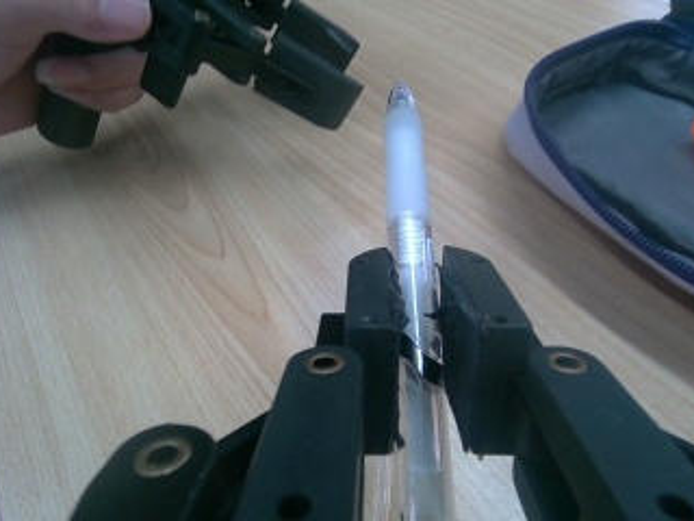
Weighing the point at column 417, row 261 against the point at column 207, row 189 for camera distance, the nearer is the point at column 417, row 261.
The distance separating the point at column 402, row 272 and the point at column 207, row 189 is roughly 160 millimetres.
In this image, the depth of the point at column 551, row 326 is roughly 164 millimetres.
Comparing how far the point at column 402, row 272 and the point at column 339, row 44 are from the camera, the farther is the point at column 339, row 44.
